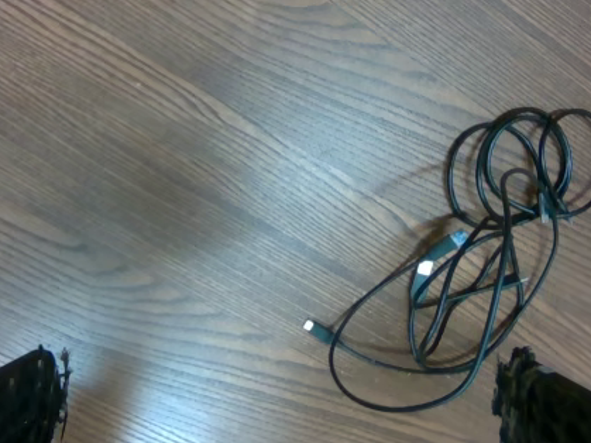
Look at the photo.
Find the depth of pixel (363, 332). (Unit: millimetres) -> 443
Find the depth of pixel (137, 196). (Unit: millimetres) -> 389
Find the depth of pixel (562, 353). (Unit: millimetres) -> 485
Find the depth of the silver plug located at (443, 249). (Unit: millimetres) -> 437
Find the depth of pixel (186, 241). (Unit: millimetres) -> 402
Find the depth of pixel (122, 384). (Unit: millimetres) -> 412
